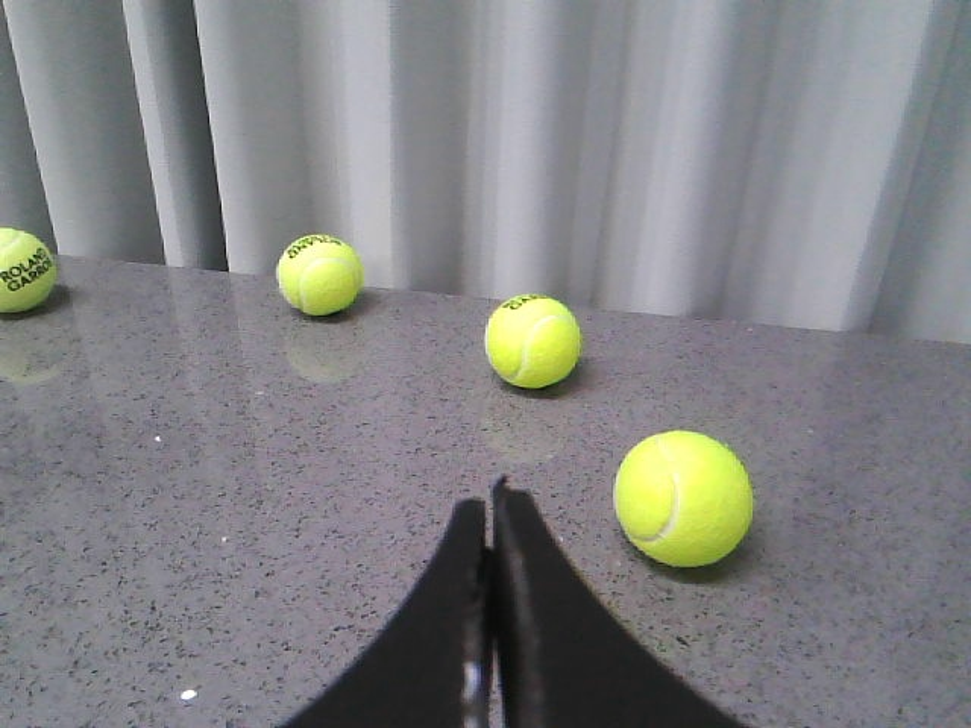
### narrower than 10 centimeters, the tennis ball at (683,492)?
yes

### what is distance of the tennis ball at (683,492) to the camera
35.1 centimeters

